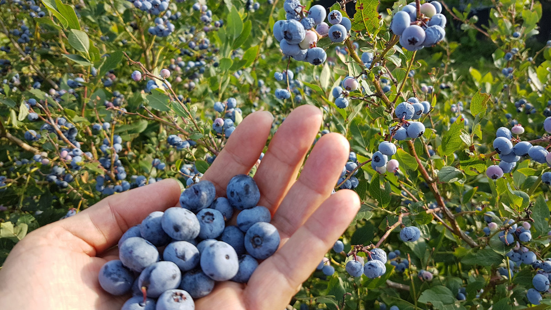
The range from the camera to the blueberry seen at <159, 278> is 0.152 m.
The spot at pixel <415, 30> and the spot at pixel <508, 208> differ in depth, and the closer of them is the spot at pixel <415, 30>.
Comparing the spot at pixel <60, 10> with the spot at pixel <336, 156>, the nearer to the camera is the spot at pixel <336, 156>.
